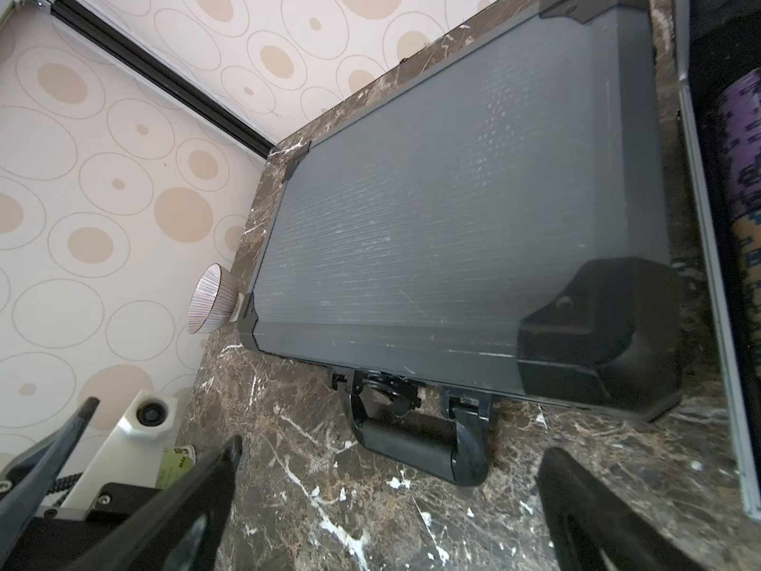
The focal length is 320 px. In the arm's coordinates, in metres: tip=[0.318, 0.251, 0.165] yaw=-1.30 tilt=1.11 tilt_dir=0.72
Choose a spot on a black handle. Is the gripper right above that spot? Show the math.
Black handle: pixel (455, 460)
Going straight down, the gripper lands at: (465, 465)
Error right in the image ≈ -0.052 m
Error up in the image ≈ 0.002 m
Image right, in the arm's axes = (cos(yaw), sin(yaw)) = (cos(-1.30), sin(-1.30)) = (0.267, -0.964)
Image up, in the arm's axes = (-sin(yaw), cos(yaw)) = (0.964, 0.267)
Move = error right × image right + error up × image up = -0.052 × (0.267, -0.964) + 0.002 × (0.964, 0.267) = (-0.012, 0.051) m
Goal = tip + move = (0.318, 0.251) + (-0.012, 0.051) = (0.306, 0.302) m
Distance to move = √((-0.012)² + 0.051²) = 0.052 m
Lined up (within 0.02 m)? 0.052 ≥ 0.02, so no
